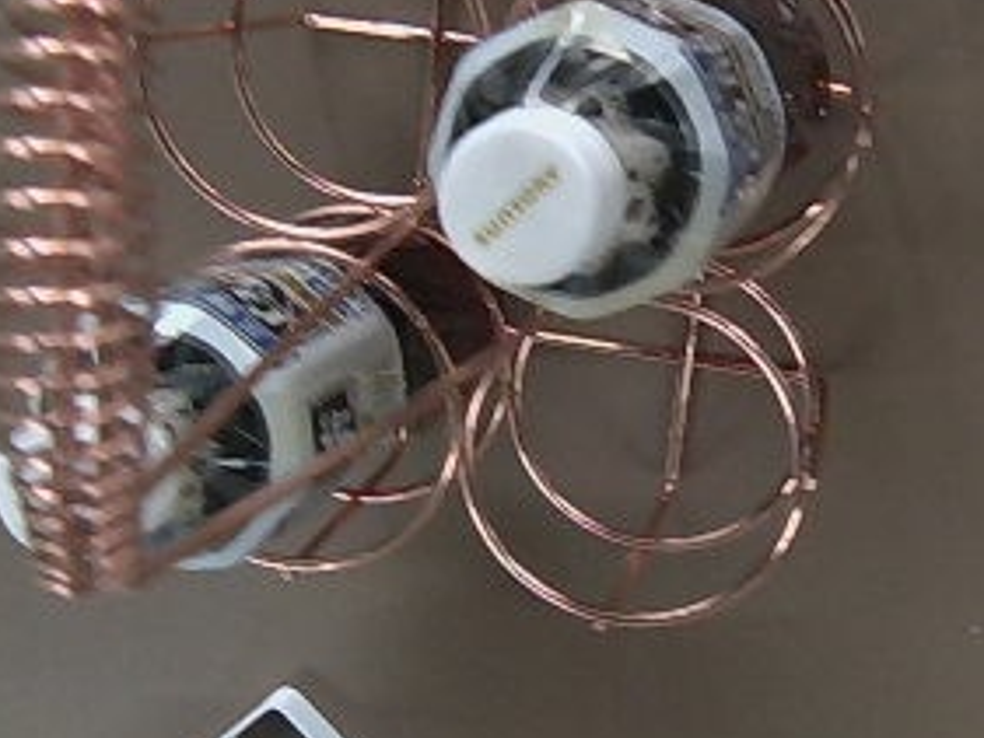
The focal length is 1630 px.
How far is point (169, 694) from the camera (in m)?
0.560
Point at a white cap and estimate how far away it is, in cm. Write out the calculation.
Position in the image: (530, 187)
Edge pixels: (445, 230), (617, 161)
Span in the image = sqrt((617 - 445)^2 + (230 - 161)^2) = 185 px
Actual span ≈ 3.6 cm
Depth = focal length * actual span / span in the image = 1630 * 3.6 / 185 = 31.7 cm
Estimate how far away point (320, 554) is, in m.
0.536
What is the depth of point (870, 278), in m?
0.492
